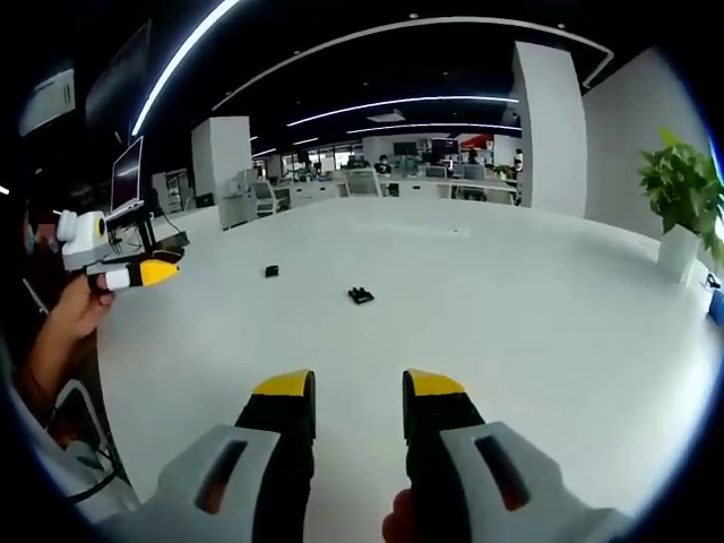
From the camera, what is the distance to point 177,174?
3.928 meters

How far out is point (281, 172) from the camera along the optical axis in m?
5.171

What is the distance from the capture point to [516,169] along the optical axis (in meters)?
4.103

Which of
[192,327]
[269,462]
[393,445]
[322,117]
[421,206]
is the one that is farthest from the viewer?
[322,117]

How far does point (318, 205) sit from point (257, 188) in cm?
298.2

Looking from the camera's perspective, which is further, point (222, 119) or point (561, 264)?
point (222, 119)

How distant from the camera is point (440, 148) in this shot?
4.427 meters

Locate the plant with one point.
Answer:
(684,187)

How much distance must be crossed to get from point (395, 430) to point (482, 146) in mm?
5835

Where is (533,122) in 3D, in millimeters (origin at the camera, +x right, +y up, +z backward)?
(1787, 1518, -1614)

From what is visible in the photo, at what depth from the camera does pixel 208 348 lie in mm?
185

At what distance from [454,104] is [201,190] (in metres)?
5.942

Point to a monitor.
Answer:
(125, 175)

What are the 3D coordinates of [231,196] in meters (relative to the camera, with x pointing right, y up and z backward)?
(-2.479, 1.390, -3.904)

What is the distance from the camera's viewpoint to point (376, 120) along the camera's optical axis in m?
4.798

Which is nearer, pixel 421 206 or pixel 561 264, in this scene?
pixel 561 264

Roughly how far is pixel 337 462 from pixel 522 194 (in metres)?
3.214

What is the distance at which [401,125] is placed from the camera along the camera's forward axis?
4855mm

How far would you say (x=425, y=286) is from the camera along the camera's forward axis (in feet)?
0.888
